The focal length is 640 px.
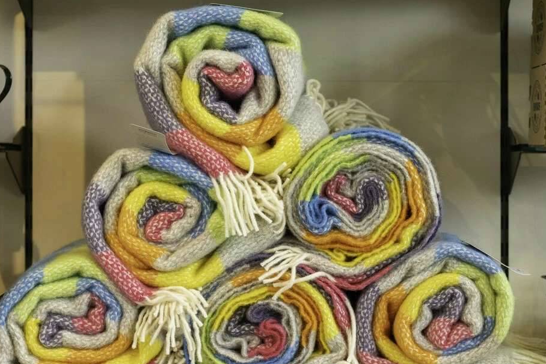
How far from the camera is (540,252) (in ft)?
3.93

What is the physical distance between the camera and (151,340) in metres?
0.87

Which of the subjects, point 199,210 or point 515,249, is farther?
point 515,249

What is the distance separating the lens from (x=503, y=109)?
1185 millimetres

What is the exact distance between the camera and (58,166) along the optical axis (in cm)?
116

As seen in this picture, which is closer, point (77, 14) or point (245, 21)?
point (245, 21)

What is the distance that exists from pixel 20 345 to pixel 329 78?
690mm

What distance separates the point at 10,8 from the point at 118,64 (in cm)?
21

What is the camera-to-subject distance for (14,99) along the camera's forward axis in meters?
1.15

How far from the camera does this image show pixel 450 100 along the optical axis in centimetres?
119

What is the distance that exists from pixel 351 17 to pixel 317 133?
35cm

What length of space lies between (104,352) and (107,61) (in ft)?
1.79

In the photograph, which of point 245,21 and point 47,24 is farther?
point 47,24

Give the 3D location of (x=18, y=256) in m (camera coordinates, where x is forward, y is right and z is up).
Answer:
(1.16, -0.47, -0.14)

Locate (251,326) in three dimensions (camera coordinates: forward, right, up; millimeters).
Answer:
(904, -31, -205)

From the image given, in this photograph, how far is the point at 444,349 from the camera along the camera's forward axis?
885 millimetres

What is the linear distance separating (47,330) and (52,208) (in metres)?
0.36

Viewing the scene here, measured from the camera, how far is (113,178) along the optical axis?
88 cm

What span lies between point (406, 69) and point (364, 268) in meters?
0.46

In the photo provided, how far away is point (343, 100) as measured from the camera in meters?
1.18

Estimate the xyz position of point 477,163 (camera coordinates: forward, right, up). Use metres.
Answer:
(1.20, 0.38, 0.03)
